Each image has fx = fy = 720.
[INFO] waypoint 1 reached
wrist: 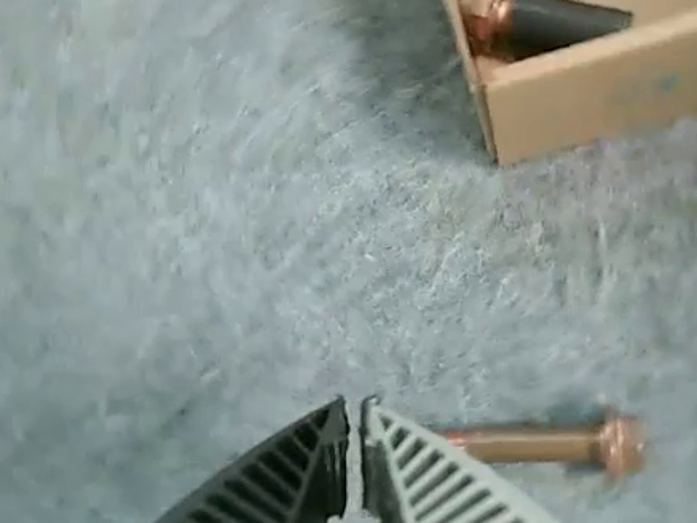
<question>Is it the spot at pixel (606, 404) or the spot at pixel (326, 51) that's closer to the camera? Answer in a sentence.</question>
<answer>Looking at the spot at pixel (606, 404) and the spot at pixel (326, 51), the camera sits closer to the spot at pixel (606, 404).</answer>
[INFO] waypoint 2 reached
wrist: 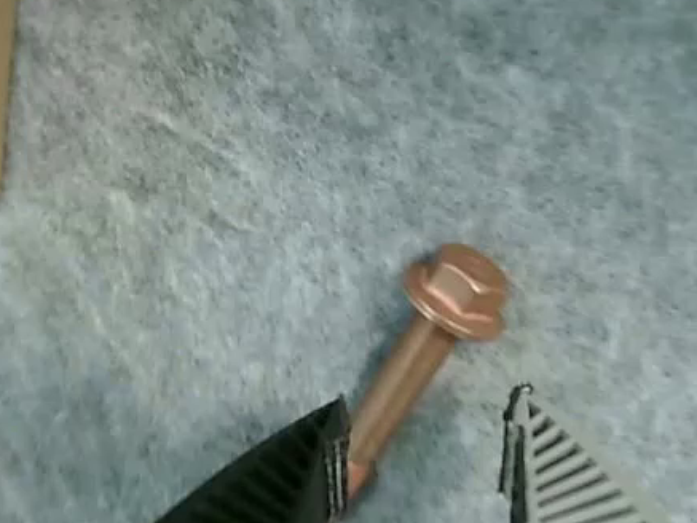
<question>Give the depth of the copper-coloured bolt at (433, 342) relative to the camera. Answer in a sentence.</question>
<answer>Looking through the camera, the copper-coloured bolt at (433, 342) is about 13.5 cm away.</answer>
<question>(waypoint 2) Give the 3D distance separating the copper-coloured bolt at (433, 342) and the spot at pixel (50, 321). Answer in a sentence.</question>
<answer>The 3D distance between the copper-coloured bolt at (433, 342) and the spot at pixel (50, 321) comes to 8.0 cm.</answer>
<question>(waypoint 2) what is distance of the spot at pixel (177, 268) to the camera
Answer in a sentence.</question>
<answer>The z-distance from the camera to the spot at pixel (177, 268) is 14.5 cm.</answer>
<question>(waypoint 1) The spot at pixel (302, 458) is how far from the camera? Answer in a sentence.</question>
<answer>The distance from the camera to the spot at pixel (302, 458) is 11.4 cm.</answer>
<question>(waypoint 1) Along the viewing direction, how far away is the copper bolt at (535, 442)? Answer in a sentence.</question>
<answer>The copper bolt at (535, 442) has a depth from the camera of 19.4 cm.</answer>
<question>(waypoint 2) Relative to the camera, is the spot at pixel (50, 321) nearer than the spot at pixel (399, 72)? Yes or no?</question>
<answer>No.</answer>
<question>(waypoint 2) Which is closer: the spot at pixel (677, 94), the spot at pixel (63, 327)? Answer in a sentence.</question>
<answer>Checking the spot at pixel (677, 94) against the spot at pixel (63, 327), the one with less depth is the spot at pixel (677, 94).</answer>
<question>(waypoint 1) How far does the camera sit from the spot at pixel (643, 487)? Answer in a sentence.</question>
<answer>The spot at pixel (643, 487) is at a depth of 18.8 cm.</answer>
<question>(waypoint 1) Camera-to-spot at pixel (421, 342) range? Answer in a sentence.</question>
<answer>The camera sees the spot at pixel (421, 342) at a depth of 21.7 cm.</answer>
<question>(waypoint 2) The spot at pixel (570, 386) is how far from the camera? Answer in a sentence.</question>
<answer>From where the picture was taken, the spot at pixel (570, 386) is about 14.2 cm away.</answer>
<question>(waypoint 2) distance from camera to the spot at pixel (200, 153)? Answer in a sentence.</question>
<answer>Measured from the camera, the spot at pixel (200, 153) is 13.7 cm away.</answer>
